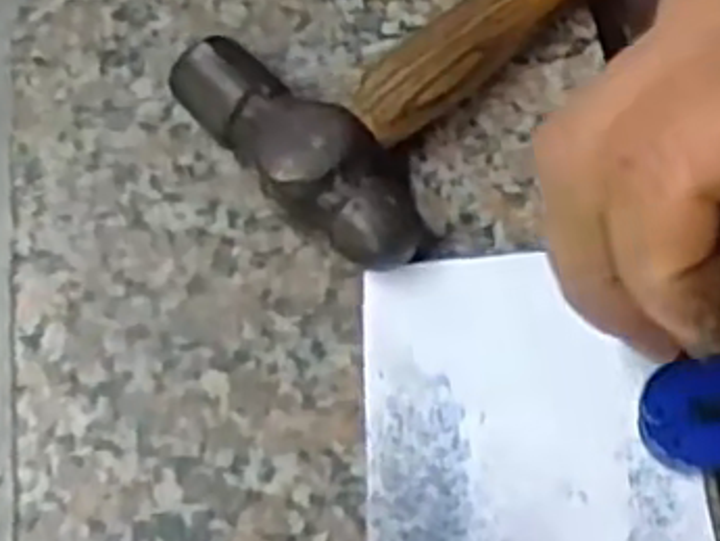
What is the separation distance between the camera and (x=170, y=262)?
0.863ft

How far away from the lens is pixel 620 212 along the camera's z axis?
0.195 metres

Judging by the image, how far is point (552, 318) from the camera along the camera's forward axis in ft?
0.806

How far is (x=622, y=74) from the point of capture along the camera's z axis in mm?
204

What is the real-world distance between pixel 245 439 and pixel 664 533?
8.3 cm

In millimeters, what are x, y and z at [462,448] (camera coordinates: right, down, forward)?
(20, 34, 240)

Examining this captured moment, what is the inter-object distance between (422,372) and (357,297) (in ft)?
0.073

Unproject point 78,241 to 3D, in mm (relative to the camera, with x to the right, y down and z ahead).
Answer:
(-58, -7, 268)

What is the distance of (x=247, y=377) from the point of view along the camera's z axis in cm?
25.1

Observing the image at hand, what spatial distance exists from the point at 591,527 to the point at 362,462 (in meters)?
0.046

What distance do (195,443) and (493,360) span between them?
0.196 feet

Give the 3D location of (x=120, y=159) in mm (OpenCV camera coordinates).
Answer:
(-51, -25, 275)

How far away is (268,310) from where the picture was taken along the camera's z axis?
0.843ft

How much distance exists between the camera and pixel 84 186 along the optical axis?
0.273 metres

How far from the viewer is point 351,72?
0.279 meters

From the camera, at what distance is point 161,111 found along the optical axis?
27.9 centimetres
